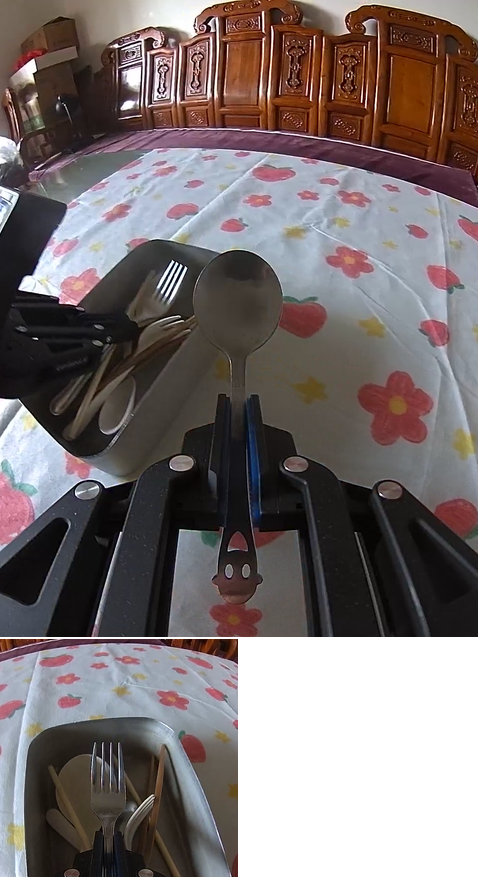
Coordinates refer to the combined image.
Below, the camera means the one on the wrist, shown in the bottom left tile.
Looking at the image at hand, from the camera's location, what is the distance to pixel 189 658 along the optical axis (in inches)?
18.07

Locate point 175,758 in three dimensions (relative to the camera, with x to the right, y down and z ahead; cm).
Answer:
(4.8, -0.1, 15.8)

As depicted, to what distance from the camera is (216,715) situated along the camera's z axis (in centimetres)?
28.1

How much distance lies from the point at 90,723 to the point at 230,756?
0.190 metres

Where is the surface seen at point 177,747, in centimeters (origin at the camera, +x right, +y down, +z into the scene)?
(4.9, -1.0, 15.4)

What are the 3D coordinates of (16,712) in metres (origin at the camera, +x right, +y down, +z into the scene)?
(-0.152, -0.075, 0.250)

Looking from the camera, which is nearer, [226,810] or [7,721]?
[226,810]

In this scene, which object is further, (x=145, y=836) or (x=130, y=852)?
(x=145, y=836)

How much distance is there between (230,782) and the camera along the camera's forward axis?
0.647ft

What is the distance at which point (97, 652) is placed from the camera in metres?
0.414

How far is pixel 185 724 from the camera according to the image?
25.3 centimetres

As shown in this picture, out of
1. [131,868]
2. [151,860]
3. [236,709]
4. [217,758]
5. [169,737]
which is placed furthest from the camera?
[236,709]

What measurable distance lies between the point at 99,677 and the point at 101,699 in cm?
7.6

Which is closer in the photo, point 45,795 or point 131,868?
point 131,868

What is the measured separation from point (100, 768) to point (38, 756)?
51 millimetres

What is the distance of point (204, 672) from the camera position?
405mm

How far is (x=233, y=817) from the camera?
16.9 cm

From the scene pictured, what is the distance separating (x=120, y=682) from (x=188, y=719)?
5.24 inches

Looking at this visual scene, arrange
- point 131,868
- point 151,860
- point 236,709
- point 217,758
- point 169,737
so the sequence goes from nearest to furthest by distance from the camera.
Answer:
point 131,868 → point 151,860 → point 169,737 → point 217,758 → point 236,709

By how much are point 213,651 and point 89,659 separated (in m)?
0.565

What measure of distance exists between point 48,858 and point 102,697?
23.2cm

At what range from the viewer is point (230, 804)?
179 mm

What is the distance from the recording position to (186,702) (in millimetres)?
291
